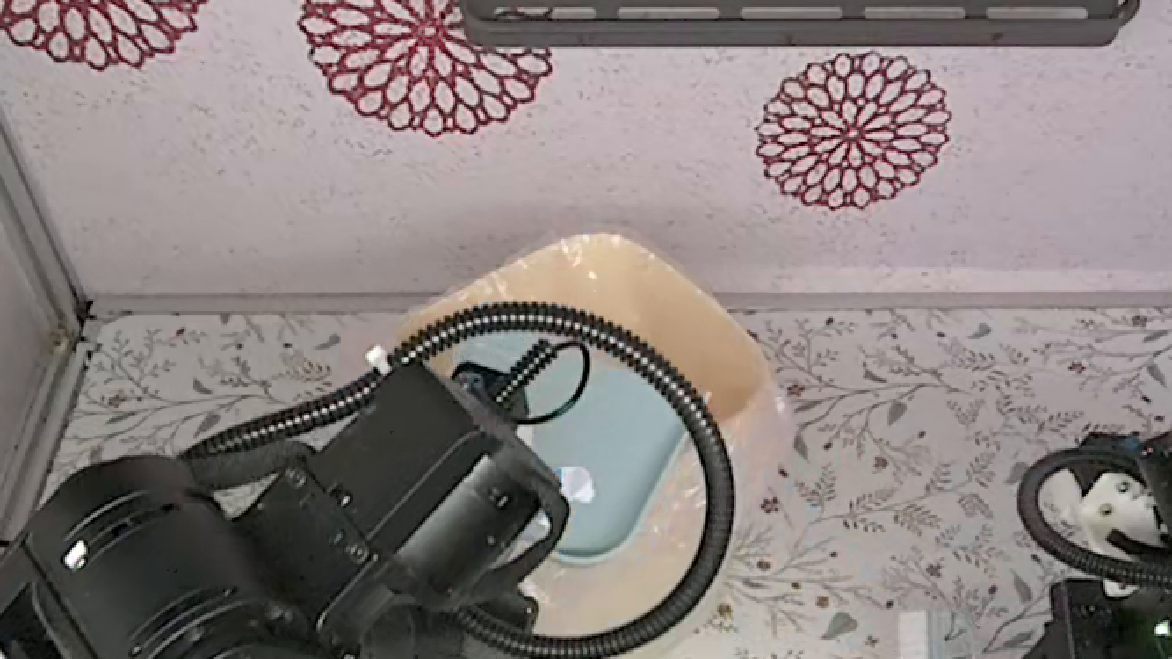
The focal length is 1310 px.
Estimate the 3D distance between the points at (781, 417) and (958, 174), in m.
0.459
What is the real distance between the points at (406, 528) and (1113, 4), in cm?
75.7
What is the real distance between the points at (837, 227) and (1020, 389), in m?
0.225
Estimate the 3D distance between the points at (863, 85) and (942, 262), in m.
0.231
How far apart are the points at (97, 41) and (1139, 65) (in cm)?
85.7
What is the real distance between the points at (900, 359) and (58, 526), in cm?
92.8
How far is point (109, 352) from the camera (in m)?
1.197
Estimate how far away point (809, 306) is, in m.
1.257
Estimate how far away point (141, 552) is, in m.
0.362
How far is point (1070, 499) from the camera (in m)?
0.705
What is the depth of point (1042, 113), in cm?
113.3
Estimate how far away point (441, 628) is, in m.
0.499
